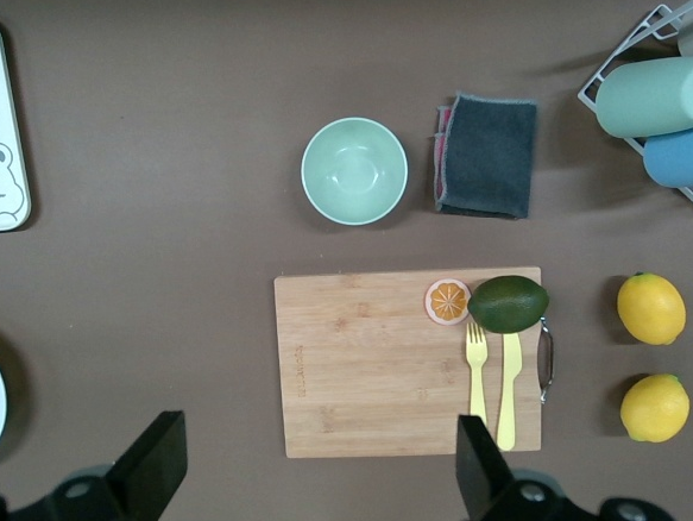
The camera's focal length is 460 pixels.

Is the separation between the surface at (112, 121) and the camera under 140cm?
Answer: yes
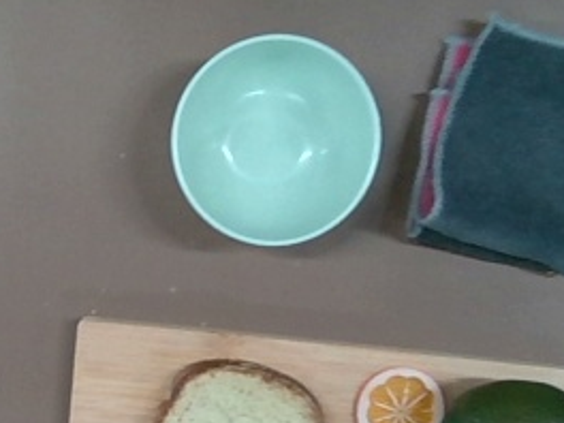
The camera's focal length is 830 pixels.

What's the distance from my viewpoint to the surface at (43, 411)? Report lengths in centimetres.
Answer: The distance between the camera and the surface at (43, 411) comes out to 53.4cm.
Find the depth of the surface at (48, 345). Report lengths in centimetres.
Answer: The surface at (48, 345) lies at roughly 53.3cm from the camera.
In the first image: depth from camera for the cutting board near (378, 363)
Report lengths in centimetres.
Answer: The image puts the cutting board near (378, 363) at a depth of 58.1cm.
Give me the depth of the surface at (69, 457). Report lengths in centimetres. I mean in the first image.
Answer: The range from the camera to the surface at (69, 457) is 63.4cm.
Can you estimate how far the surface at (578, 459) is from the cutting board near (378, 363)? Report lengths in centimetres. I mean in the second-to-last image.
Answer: The 3D distance between the cutting board near (378, 363) and the surface at (578, 459) comes to 29.4cm.
